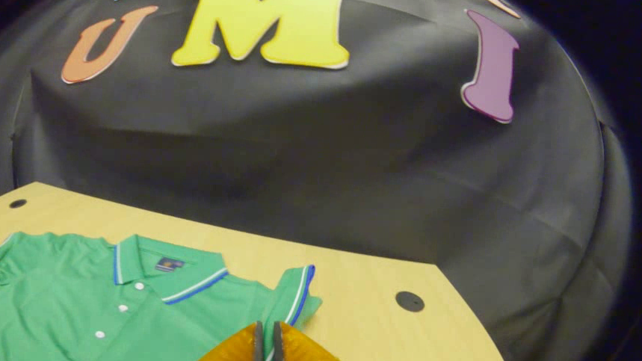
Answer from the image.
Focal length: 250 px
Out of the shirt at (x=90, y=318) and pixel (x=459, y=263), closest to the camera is the shirt at (x=90, y=318).
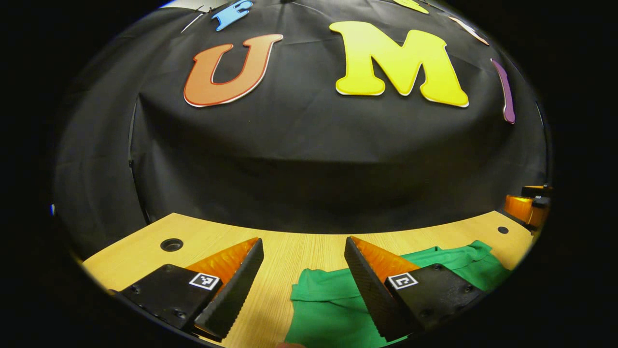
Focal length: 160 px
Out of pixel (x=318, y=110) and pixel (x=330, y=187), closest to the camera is pixel (x=318, y=110).
